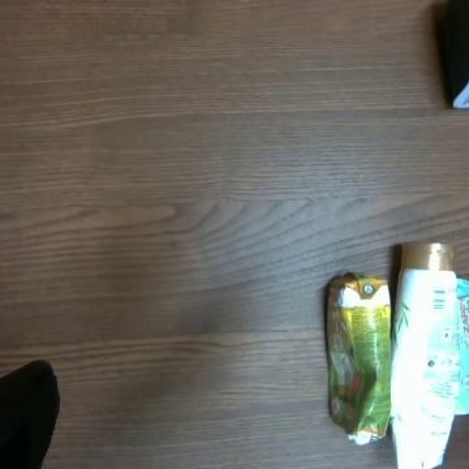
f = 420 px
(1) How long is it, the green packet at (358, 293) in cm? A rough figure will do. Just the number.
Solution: 14
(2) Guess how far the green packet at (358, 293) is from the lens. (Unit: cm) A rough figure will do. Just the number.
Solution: 36
